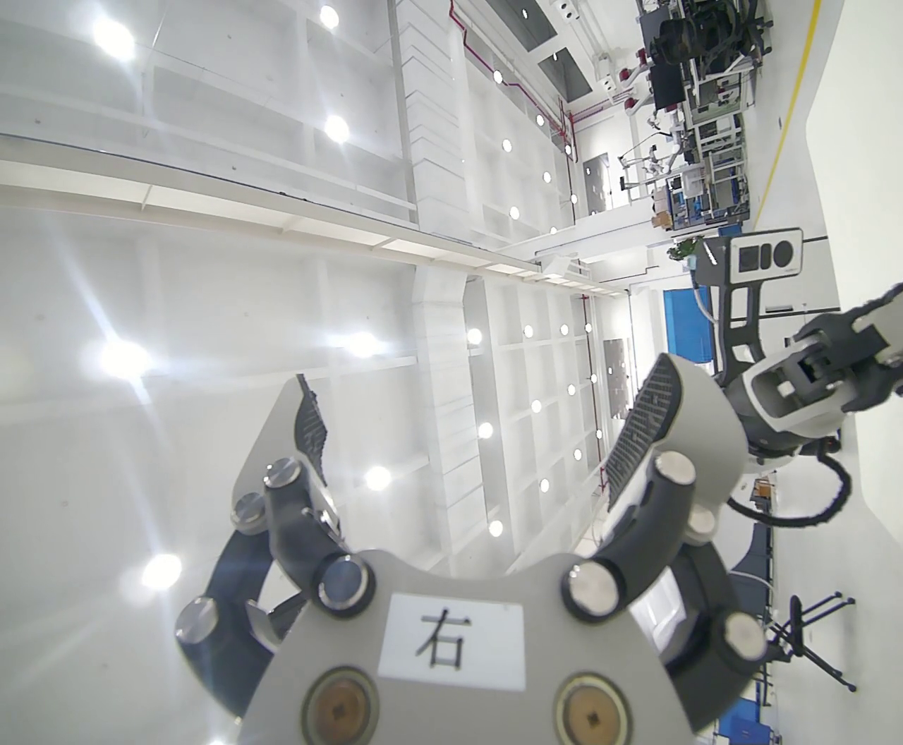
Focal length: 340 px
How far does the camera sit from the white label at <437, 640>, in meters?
roughly 0.058 meters
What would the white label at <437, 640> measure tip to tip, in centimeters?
roughly 2.5 centimeters
